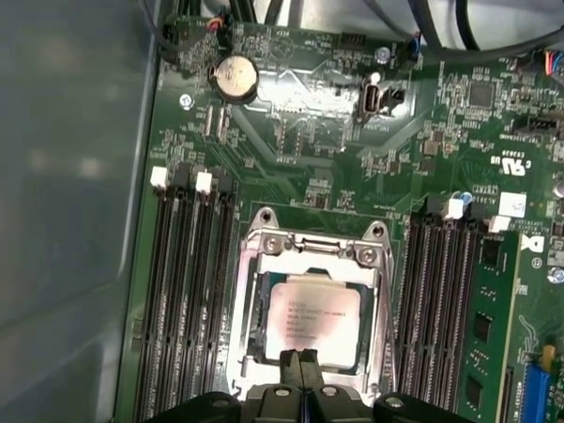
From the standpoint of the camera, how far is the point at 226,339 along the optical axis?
0.183 m

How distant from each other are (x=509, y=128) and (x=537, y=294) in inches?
3.36

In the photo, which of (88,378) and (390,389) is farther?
(390,389)

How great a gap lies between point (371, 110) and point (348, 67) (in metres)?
0.028

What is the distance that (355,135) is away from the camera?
18.7cm

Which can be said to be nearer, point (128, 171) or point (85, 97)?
point (85, 97)

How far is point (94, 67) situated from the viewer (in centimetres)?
13.2

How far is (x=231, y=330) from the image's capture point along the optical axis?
0.183 meters

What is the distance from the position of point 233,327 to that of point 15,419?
9.2 centimetres

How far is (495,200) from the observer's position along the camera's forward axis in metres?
0.188

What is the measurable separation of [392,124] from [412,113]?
0.011 m

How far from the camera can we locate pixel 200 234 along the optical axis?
0.594 ft

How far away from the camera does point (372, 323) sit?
18.4cm

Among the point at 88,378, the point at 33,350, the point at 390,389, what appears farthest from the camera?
the point at 390,389

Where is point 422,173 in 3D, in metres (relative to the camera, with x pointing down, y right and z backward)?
(-0.019, 0.071, -0.187)

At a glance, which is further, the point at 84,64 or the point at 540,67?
the point at 540,67

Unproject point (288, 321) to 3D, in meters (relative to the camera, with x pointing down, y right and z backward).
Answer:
(0.052, 0.003, -0.177)

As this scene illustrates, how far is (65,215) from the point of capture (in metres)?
0.124

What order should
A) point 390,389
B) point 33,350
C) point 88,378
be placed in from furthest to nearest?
1. point 390,389
2. point 88,378
3. point 33,350

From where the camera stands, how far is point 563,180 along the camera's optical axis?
7.35 inches

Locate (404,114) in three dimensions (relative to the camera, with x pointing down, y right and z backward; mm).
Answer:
(-49, 62, -188)

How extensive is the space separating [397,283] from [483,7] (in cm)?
15.7
